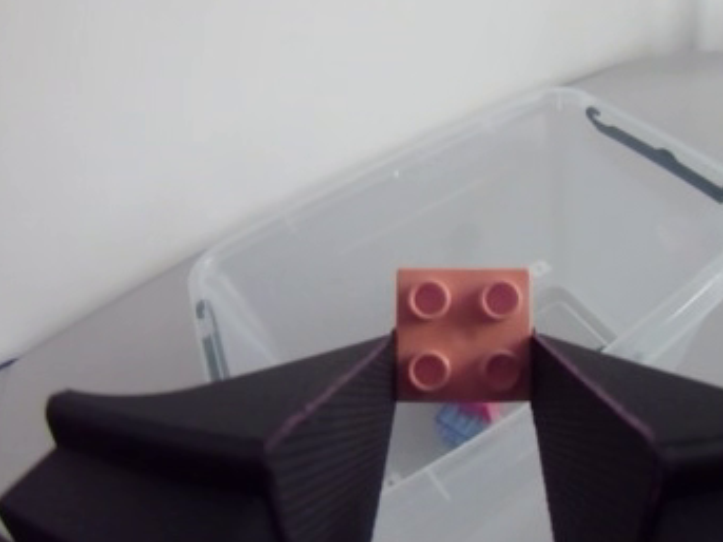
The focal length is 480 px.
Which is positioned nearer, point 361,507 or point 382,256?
point 361,507

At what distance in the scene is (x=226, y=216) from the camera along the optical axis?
1.942ft

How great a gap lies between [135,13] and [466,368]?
0.491 metres

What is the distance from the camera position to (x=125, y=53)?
1.402 feet

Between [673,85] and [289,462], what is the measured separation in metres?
0.746

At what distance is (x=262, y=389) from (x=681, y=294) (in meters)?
0.174

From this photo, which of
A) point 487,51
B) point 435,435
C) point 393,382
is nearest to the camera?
point 393,382

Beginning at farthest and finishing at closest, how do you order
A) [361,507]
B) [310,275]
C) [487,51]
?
[487,51], [310,275], [361,507]

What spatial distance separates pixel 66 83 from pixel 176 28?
5.43 inches

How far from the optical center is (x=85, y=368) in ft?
1.701

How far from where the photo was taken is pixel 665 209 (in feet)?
0.832

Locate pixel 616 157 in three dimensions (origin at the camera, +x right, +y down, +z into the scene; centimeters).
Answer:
(16.7, -7.4, 27.6)

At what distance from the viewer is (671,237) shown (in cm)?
25.7

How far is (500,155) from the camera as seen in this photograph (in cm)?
30.6

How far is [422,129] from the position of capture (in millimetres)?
614

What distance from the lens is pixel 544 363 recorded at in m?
0.088

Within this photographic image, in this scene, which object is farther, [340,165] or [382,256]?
[340,165]

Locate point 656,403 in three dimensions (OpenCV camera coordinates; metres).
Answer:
(0.038, 0.019, 0.053)

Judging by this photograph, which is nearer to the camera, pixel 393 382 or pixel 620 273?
pixel 393 382

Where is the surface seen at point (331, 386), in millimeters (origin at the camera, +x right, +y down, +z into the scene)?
(-5, 17, 68)

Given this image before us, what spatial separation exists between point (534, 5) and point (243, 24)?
386 mm

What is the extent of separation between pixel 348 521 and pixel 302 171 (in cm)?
55.1

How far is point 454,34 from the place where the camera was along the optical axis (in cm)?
54.1
